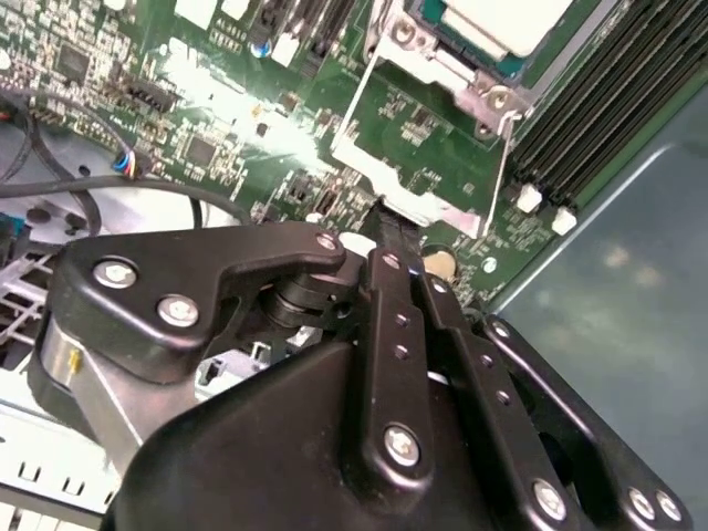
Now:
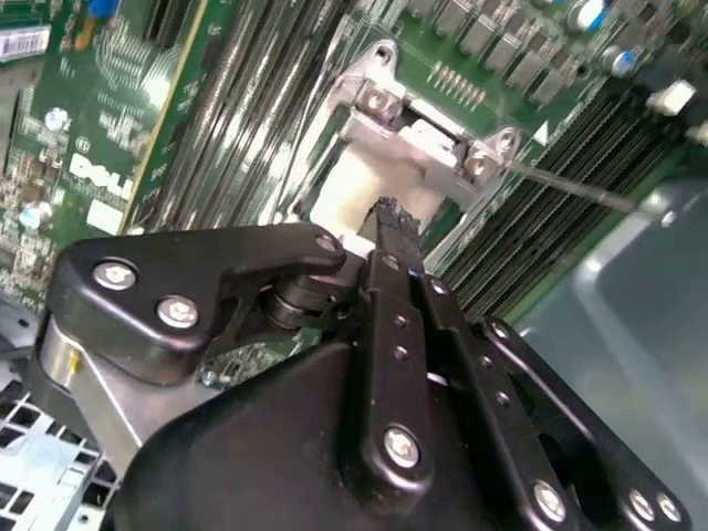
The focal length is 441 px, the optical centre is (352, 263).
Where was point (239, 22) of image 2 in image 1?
out of view
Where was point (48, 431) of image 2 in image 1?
hidden
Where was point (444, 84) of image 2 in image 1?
out of view
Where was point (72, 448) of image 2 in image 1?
hidden
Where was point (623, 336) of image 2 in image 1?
out of view
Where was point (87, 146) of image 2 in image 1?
out of view
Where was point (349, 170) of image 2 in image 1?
out of view
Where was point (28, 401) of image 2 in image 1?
hidden
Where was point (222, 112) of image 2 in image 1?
out of view
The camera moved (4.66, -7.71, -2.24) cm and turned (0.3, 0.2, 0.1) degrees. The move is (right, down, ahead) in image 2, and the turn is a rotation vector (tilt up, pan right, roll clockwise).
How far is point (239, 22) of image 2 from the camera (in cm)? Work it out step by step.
Same point in image 1: out of view, so can't triangulate
Depth by eye ≈ 14.4 cm
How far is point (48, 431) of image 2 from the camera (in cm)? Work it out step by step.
Same point in image 1: hidden, so can't triangulate
Depth by eye ≈ 24.0 cm
